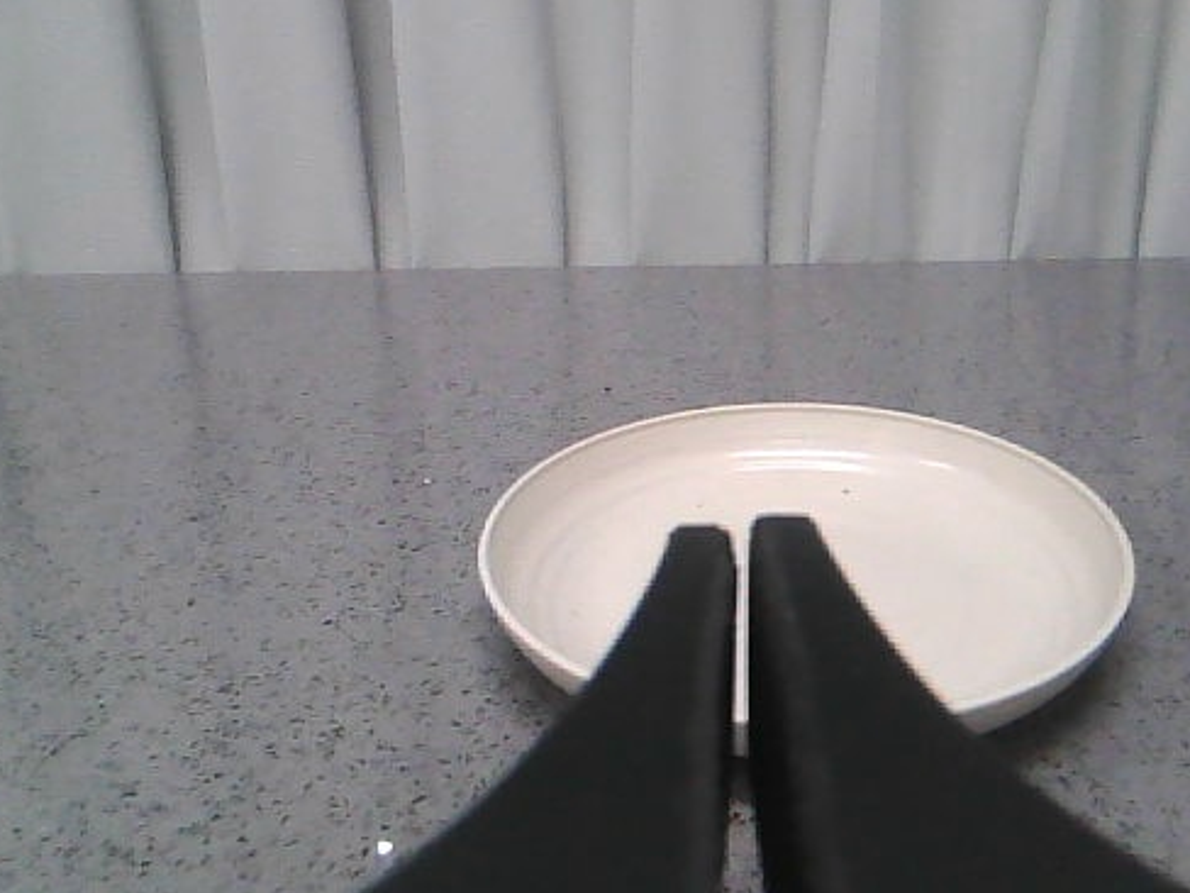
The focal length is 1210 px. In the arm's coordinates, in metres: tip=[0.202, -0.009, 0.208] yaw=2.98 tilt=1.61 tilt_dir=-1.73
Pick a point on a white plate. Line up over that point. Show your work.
White plate: at (988, 562)
Spot straight below the gripper: below the picture
Error right in the picture: about 0.085 m
Error up in the picture: about 0.234 m
Picture right, in the arm's axes = (cos(yaw), sin(yaw)) = (cos(2.98), sin(2.98)) = (-0.987, 0.161)
Picture up, in the arm's axes = (-sin(yaw), cos(yaw)) = (-0.161, -0.987)
Move = error right * picture right + error up * picture up = 0.085 * (-0.987, 0.161) + 0.234 * (-0.161, -0.987) = (-0.122, -0.217) m
New position = tip + move = (0.202, -0.009) + (-0.122, -0.217) = (0.080, -0.226) m
Length of the move = sqrt((-0.122)^2 + (-0.217)^2) = 0.249 m
Lined up already (within 0.02 m)? 0.249 >= 0.02, so no
